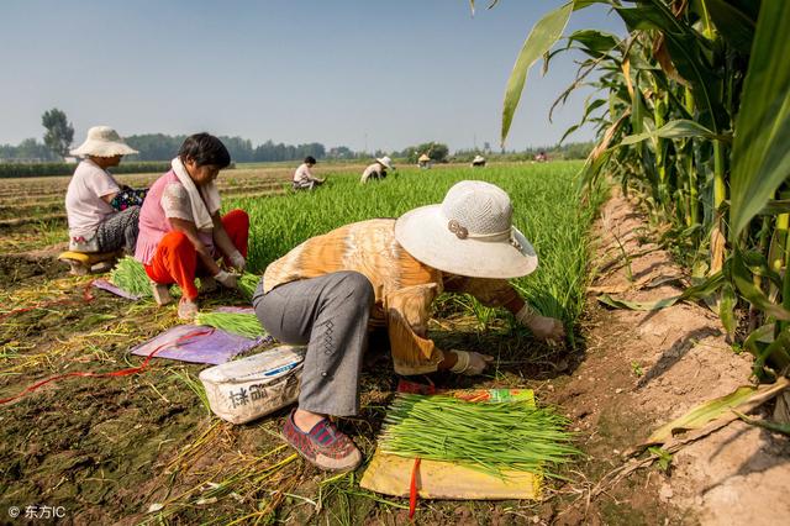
depth at the red trousers	2.40 m
the yellow plastic tarp z distance from camera	1.30 m
farther from camera (the point at [462, 378] vs the woman wearing wide-brimmed straw hat at [391, 300])	The point at [462, 378]
spatial distance the red trousers at [187, 257] to the yellow plastic tarp at [451, 472]	1.58 m
the point at [16, 450] distance from lens	1.47 m
